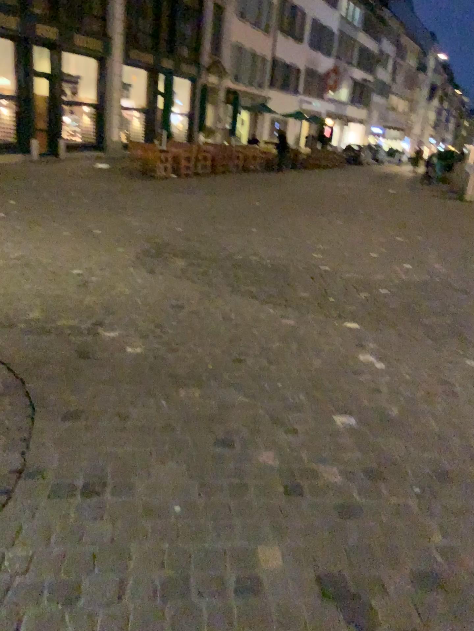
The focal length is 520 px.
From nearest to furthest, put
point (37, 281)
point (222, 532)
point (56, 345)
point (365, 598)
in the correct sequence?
1. point (365, 598)
2. point (222, 532)
3. point (56, 345)
4. point (37, 281)

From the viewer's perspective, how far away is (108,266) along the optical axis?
16.0 ft

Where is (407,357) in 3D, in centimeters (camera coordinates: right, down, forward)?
(106, 30, 324)

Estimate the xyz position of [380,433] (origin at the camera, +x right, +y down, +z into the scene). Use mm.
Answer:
(651, 566, 2367)

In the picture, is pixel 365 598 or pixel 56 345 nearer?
pixel 365 598

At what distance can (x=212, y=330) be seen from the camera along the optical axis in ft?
11.3

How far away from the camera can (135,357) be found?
9.73ft

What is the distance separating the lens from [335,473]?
6.79 feet

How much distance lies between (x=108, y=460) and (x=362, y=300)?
2818 mm

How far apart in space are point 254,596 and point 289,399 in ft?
3.97

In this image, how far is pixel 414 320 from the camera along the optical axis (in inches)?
155

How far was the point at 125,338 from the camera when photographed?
3229 mm

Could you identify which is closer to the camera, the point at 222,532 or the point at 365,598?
the point at 365,598

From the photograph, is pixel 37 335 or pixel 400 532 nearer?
pixel 400 532

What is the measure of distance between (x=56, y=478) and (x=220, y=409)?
2.68 feet

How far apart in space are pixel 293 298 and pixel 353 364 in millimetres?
1269

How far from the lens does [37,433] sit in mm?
2186

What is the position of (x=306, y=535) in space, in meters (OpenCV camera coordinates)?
(0.23, 0.75, 1.74)

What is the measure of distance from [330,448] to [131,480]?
2.77 ft

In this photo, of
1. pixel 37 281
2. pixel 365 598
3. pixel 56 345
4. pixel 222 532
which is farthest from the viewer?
pixel 37 281

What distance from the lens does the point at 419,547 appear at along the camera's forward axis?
68.2 inches

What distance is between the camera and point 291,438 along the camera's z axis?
2.28m

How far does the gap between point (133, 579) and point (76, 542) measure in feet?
0.79
